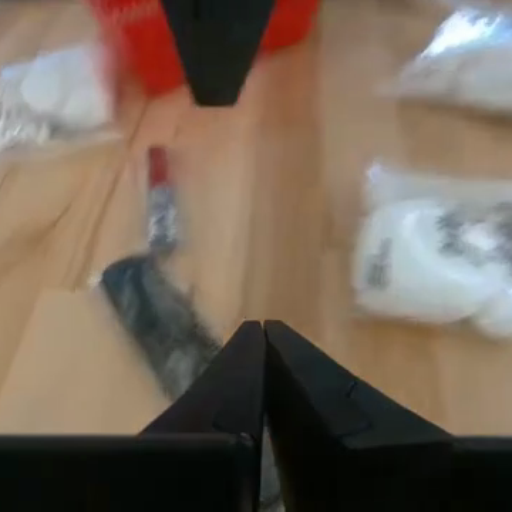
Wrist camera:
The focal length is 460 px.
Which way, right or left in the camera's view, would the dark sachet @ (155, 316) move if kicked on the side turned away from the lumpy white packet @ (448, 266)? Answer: right
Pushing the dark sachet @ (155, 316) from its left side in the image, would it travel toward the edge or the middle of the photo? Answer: the middle
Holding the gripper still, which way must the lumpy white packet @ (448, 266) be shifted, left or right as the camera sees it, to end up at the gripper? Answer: left
